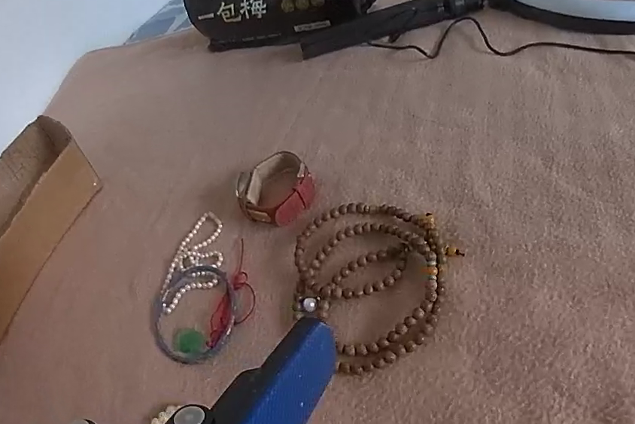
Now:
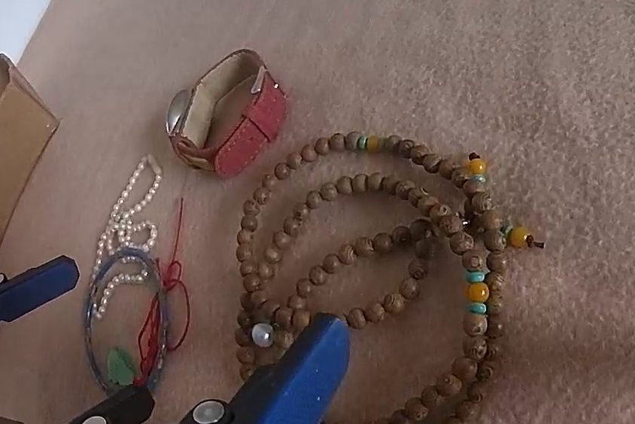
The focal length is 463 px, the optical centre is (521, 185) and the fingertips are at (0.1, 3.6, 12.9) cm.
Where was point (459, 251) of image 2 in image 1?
[423, 251]
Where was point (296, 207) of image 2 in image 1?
[330, 240]
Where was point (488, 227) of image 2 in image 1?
[437, 244]
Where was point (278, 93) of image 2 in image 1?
[310, 180]
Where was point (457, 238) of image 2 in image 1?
[422, 246]
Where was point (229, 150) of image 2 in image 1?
[283, 210]
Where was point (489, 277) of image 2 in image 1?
[437, 264]
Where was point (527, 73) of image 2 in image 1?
[456, 173]
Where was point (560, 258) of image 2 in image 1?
[472, 260]
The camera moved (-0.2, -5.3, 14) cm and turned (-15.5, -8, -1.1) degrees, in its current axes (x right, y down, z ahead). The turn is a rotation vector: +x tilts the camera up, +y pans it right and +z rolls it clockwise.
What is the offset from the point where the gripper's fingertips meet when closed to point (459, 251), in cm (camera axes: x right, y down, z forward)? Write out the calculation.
Match in image 1: (423, 251)
Lens distortion: small
With the camera's turn undone = (423, 251) rotated by (15.5, 8, 1.1) degrees = (489, 123)
Disparity in y = 123 − 251 = -128 px
Pixels from centre = 123 − 185 = -62 px
Depth = (focal length × move down − pixels from centre × move ahead) ÷ disparity = (463 × (-5.3) − (-62) × 14) ÷ (-128) = (-2453.9 − (-868)) ÷ (-128) = -1585.9 ÷ (-128) = 12.4 cm
Right of the camera = (x − centre x) × depth ÷ focal length = (459 − 521) × 12.4 ÷ 463 = -1.7 cm
Down from the camera = (y − centre y) × depth ÷ focal length = (251 − 185) × 12.4 ÷ 463 = 1.8 cm
Offset = (right, down, depth) − fingertips = (-1.7, 1.8, 12.4) − (0.1, 3.6, 12.9) = (-1.8, -1.8, -0.5) cm
If I closed now, would that point be between the fingertips? no
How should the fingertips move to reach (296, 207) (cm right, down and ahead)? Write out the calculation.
Match in image 1: (330, 240)
Lens distortion: large, but it mostly cancels out here
With the camera's turn undone = (330, 240) rotated by (15.5, 8, 1.1) degrees = (402, 111)
Disparity in x = 402 − 296 = 106 px
Pixels from centre = 402 − 521 = -119 px
Depth = (focal length × move right − pixels from centre × move ahead) ÷ disparity = (463 × (-0.2) − (-119) × 14) ÷ 106 = (-92.6 − (-1666)) ÷ 106 = 1573.4 ÷ 106 = 14.8 cm
Right of the camera ≈ -7.8 cm
Down from the camera ≈ 0.8 cm
Offset = (right, down, depth) − fingertips = (-7.8, 0.8, 14.8) − (0.1, 3.6, 12.9) = (-7.9, -2.8, 1.9) cm
If I closed now, would that point be between the fingertips? no
